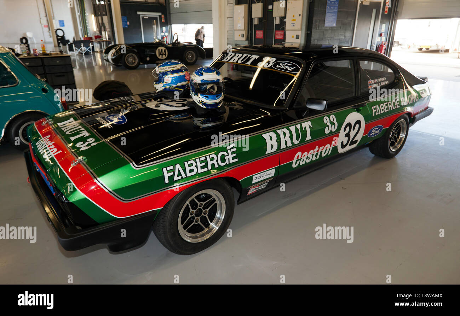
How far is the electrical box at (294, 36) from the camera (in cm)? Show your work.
Endpoints: (285, 36), (300, 36)
Actual span: about 36.7 cm
Apparent span = 300 - 285 = 15 px
Focal length: about 300 px
Distance from the camera = focal length * actual span / apparent span = 300 * 36.7 / 15 = 734.0 cm
